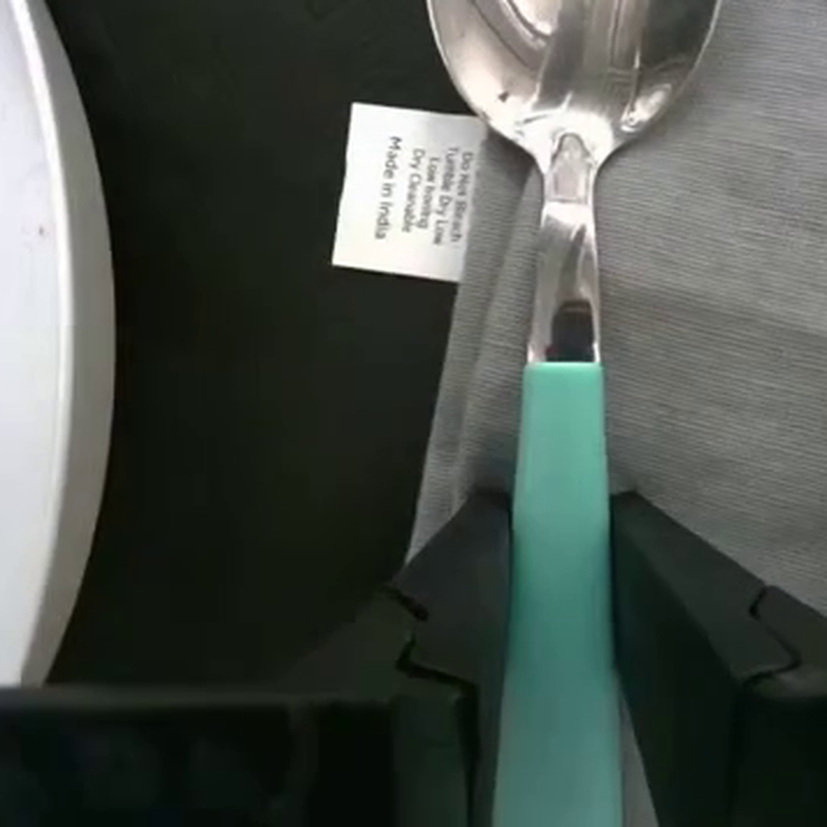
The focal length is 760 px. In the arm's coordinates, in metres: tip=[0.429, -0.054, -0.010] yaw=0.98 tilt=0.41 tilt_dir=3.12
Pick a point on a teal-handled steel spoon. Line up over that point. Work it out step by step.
Teal-handled steel spoon: at (561, 410)
Spot straight below the gripper: (572, 533)
Gap right in the image ≈ 0.000 m
Gap up in the image ≈ 0.018 m
Image right, in the arm's axes = (cos(yaw), sin(yaw)) = (cos(0.98), sin(0.98)) = (0.557, 0.830)
Image up, in the arm's axes = (-sin(yaw), cos(yaw)) = (-0.830, 0.557)
Move = gap right × image right + gap up × image up = 0.000 × (0.557, 0.830) + 0.018 × (-0.830, 0.557) = (-0.015, 0.010) m
New position = tip + move = (0.429, -0.054) + (-0.015, 0.010) = (0.414, -0.044) m
Distance to move = √((-0.015)² + 0.010²) = 0.018 m
Lined up to begin with (within 0.02 m)? 0.018 < 0.02, so yes
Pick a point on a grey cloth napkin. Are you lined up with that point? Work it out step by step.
Grey cloth napkin: at (760, 340)
Spot straight below the gripper: (572, 533)
Gap right in the image ≈ 0.025 m
Gap up in the image ≈ 0.027 m
Image right, in the arm's axes = (cos(yaw), sin(yaw)) = (cos(0.98), sin(0.98)) = (0.557, 0.830)
Image up, in the arm's axes = (-sin(yaw), cos(yaw)) = (-0.830, 0.557)
Move = gap right × image right + gap up × image up = 0.025 × (0.557, 0.830) + 0.027 × (-0.830, 0.557) = (-0.008, 0.036) m
New position = tip + move = (0.429, -0.054) + (-0.008, 0.036) = (0.421, -0.018) m
Distance to move = √((-0.008)² + 0.036²) = 0.037 m
Lined up (within 0.02 m)? 0.037 ≥ 0.02, so no
